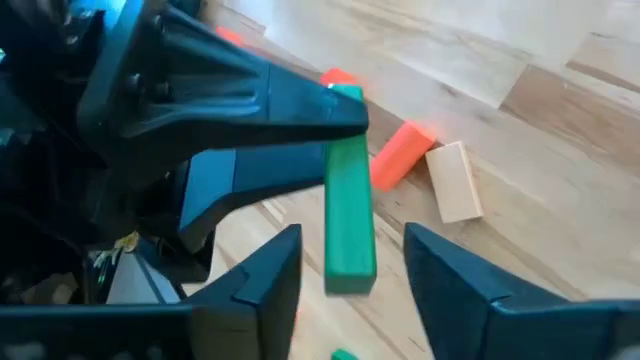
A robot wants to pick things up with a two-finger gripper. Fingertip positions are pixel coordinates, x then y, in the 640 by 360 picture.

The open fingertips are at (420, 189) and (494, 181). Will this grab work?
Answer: Yes

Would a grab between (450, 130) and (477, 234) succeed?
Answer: Yes

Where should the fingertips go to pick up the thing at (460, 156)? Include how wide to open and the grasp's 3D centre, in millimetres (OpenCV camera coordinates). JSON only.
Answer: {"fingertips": [[424, 189], [489, 175]], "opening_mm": 53, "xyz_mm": [108, 2, 269]}

